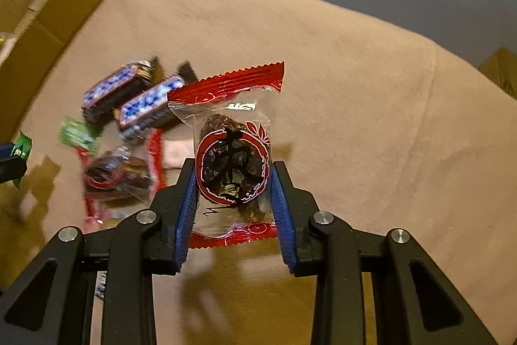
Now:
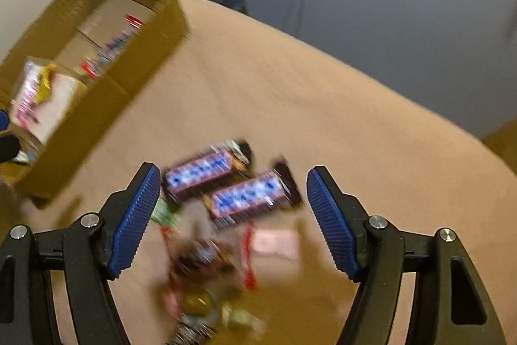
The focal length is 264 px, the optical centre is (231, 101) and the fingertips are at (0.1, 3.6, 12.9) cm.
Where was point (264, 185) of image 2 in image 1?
[167, 88]
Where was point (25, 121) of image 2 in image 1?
out of view
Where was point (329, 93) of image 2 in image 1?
[236, 2]
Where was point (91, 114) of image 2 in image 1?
[27, 63]
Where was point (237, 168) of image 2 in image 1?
[140, 75]
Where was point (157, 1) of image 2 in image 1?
out of view
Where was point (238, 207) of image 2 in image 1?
[142, 112]
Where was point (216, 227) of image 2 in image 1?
[124, 137]
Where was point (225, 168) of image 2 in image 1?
[129, 76]
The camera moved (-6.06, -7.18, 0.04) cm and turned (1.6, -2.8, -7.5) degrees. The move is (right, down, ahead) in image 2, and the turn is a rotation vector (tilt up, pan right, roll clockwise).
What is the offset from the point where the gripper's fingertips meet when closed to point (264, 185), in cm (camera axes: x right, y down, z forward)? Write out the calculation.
Same point in image 1: (167, 88)
Lens distortion: small
Corrected for the turn = (167, 88) rotated by (-1.6, 2.8, 7.5) degrees = (182, 88)
Shift in y = 88 - 185 = -97 px
Pixels from centre = 88 - 101 = -13 px
Depth = (focal length * move down - pixels from centre * move ahead) / shift = (264 * (-7.18) - (-13) * 0.04) / (-97) = (-1895.52 - (-0.52)) / (-97) = -1895 / (-97) = 19.5 cm
Right of the camera ~ 2.6 cm
Down from the camera ~ 6.5 cm
Offset = (right, down, depth) - fingertips = (2.6, 6.5, 19.5) - (0.1, 3.6, 12.9) = (2.5, 2.9, 6.6) cm
If I closed now, would that point be between the fingertips? no
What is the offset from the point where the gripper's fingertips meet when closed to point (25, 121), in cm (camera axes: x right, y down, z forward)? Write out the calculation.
Same point in image 1: out of view, so can't triangulate
Depth ~ 21.8 cm
Right of the camera ~ -22.1 cm
Down from the camera ~ 2.2 cm
Offset = (right, down, depth) - fingertips = (-22.1, 2.2, 21.8) - (0.1, 3.6, 12.9) = (-22.2, -1.4, 8.9) cm
If I closed now, would that point be between the fingertips? no
